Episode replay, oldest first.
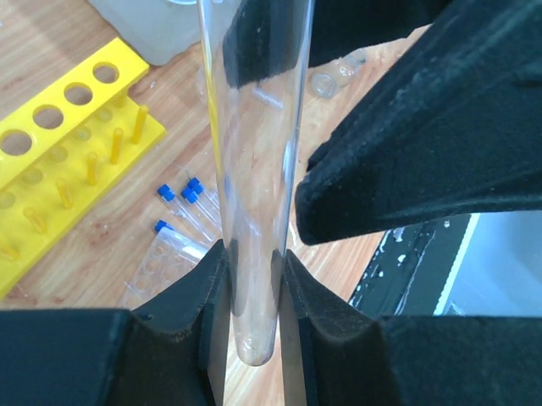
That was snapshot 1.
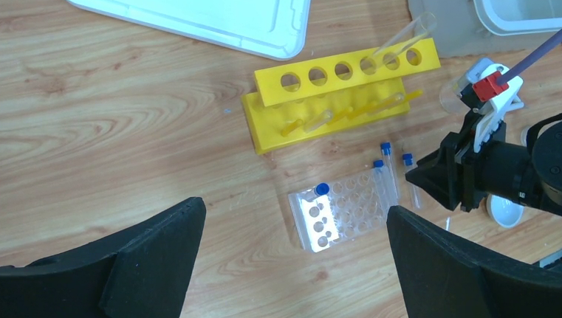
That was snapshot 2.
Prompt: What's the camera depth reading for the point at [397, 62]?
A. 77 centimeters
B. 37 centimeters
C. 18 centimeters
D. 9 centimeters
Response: B. 37 centimeters

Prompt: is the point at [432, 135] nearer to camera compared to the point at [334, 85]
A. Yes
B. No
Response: B. No

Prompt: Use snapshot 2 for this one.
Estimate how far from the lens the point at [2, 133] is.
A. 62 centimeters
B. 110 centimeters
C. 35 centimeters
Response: C. 35 centimeters

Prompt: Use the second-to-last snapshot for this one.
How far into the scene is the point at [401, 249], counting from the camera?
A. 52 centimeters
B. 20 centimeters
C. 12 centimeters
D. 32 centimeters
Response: A. 52 centimeters

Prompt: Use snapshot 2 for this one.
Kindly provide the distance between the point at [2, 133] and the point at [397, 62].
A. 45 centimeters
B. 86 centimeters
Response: A. 45 centimeters

